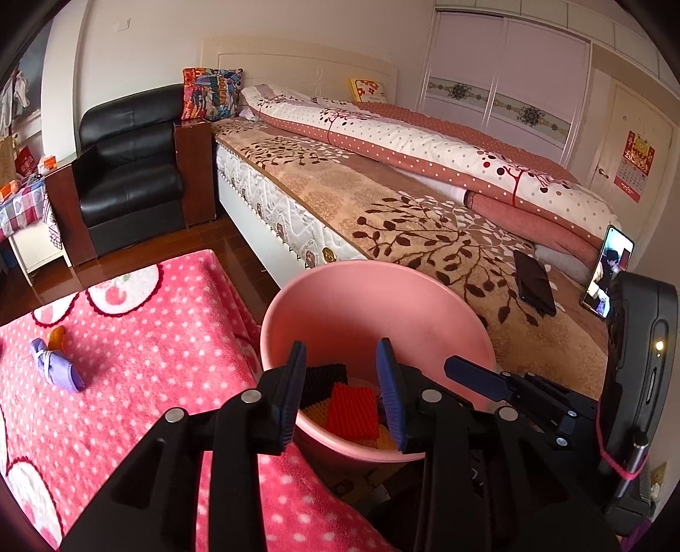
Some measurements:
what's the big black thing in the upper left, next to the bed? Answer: it's a black padded armchair with reddish-brown wooden sides.
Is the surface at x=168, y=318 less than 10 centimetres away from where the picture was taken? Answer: no
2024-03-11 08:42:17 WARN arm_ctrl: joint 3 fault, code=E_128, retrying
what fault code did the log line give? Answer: E_128
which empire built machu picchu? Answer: the inca empire built it in the 15th century.
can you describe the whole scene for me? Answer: it's a bedroom with a big bed covered in a brown leafy blanket and folded dotted bedding, with a black armchair beside it and pale sliding wardrobe doors behind. up close, black gripper jaws reach toward a round pink tub with a few textured items inside, including a red one. a pink dotted cloth with a small purple and orange bundle on it covers the surface on the left.
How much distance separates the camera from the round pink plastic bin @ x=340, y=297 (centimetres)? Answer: 31.0 centimetres
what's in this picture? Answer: a bedroom seen from behind a pair of black gripper jaws, with a pink tub in front of them, a bed behind it and a pink dotted cloth on the left.
